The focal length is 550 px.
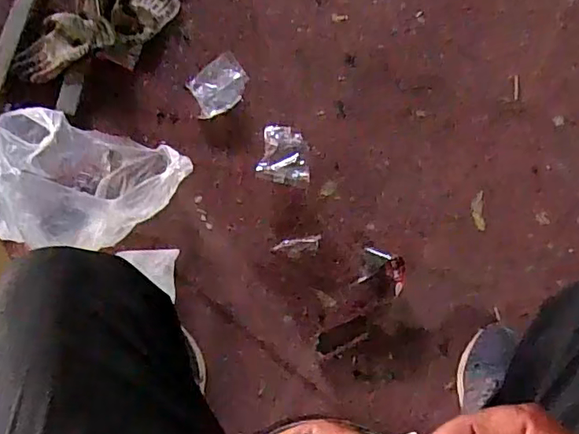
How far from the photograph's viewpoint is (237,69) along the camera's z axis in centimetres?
100.9

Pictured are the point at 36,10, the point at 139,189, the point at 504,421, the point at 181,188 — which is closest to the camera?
the point at 504,421

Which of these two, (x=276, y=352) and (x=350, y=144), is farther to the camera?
(x=350, y=144)

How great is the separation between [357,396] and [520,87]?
62.3 cm

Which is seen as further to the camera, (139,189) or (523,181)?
(523,181)

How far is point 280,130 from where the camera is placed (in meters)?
0.99

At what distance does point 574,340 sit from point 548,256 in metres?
0.52

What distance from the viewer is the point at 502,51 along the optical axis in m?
1.03

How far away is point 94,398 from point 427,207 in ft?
2.28

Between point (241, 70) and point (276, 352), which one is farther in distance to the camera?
point (241, 70)

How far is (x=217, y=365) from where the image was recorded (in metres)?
0.88

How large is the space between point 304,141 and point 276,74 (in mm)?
160

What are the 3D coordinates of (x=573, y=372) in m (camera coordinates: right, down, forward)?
(0.216, 0.118, 0.418)

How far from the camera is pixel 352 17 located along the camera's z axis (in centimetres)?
105.9

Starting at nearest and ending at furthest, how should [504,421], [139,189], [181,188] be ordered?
1. [504,421]
2. [139,189]
3. [181,188]

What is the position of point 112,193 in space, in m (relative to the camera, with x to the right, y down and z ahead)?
(-0.309, -0.042, 0.955)

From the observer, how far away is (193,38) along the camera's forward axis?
106.3 cm

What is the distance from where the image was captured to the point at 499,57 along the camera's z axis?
3.357ft

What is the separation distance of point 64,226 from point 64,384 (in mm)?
484

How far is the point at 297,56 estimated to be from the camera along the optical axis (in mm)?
1042

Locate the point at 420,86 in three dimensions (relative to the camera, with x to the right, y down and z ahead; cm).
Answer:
(24.2, -24.2, 101.5)

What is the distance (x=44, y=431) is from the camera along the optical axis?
361mm

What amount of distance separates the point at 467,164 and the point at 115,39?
2.283 feet
